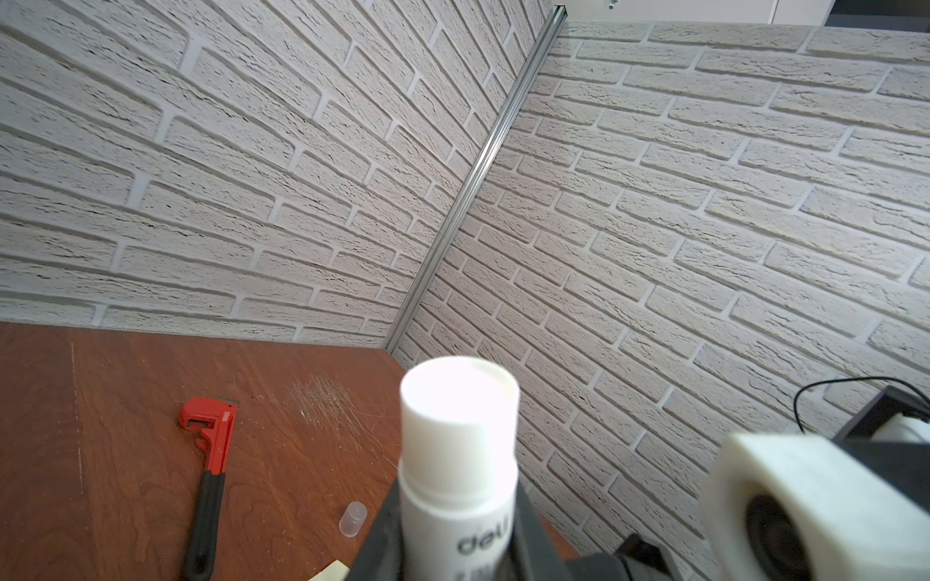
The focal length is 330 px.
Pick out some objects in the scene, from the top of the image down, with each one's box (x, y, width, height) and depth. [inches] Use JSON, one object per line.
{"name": "clear plastic cap", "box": [399, 356, 120, 154], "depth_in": 2.3}
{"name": "red pipe wrench", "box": [179, 398, 59, 183], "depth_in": 15.9}

